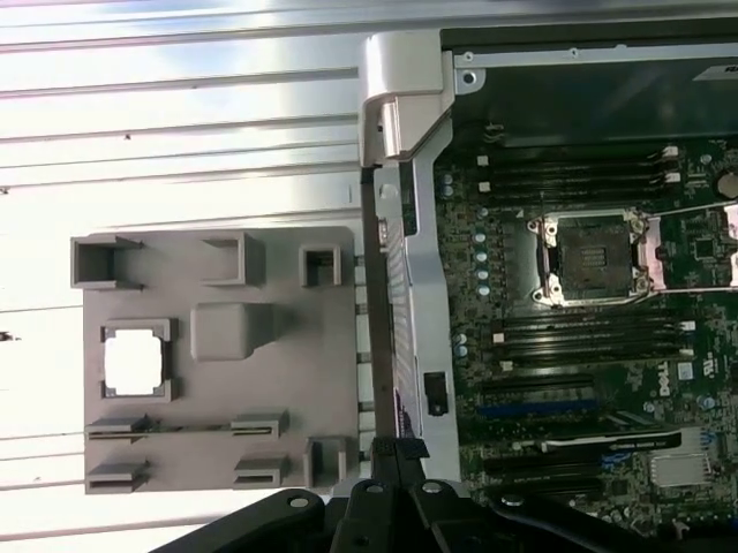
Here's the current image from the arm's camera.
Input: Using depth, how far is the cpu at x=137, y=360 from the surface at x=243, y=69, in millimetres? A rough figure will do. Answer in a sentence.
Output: A string stretched from the cpu at x=137, y=360 to the surface at x=243, y=69 would measure 252 mm.
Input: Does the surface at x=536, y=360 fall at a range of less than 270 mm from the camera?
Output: No
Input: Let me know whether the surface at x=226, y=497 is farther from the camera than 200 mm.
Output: Yes
